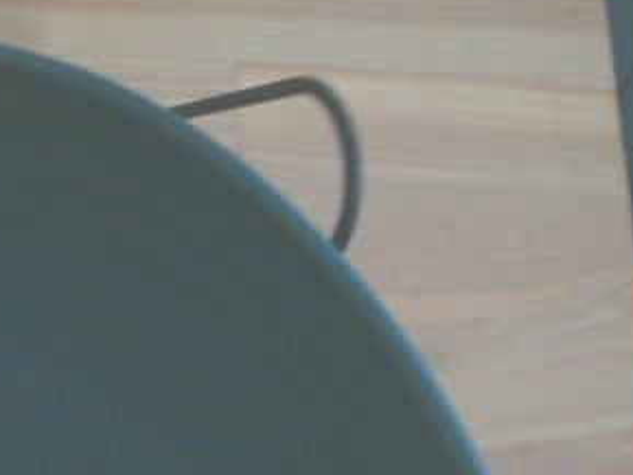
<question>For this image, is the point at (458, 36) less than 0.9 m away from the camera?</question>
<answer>yep</answer>
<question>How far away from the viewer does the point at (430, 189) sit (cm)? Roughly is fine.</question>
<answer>49 cm</answer>
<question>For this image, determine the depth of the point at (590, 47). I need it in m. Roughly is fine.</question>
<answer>0.55 m</answer>
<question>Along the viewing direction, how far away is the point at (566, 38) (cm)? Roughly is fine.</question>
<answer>55 cm</answer>
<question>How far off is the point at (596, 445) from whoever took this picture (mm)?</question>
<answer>518 mm</answer>
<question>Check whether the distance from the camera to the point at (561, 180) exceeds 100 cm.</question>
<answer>nope</answer>
